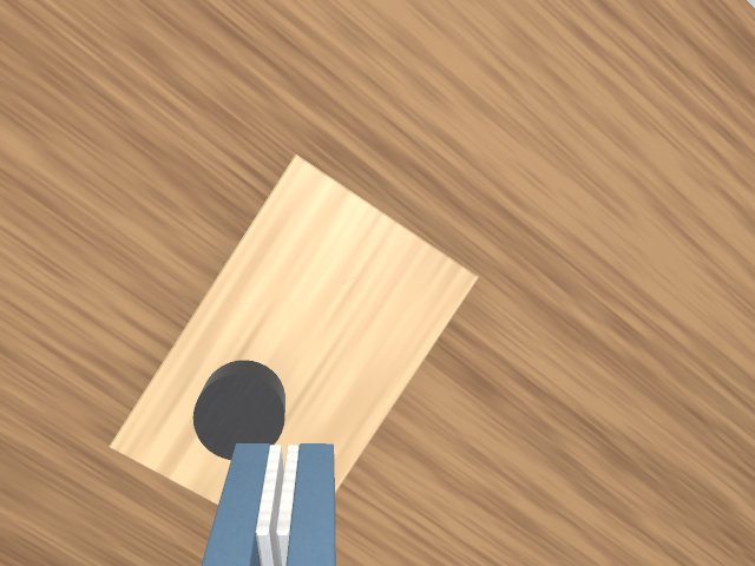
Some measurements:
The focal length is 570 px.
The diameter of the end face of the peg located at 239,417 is 0.9 in.
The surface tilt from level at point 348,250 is 0 deg.
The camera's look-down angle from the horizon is 79 deg.
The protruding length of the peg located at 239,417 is 0.5 in.
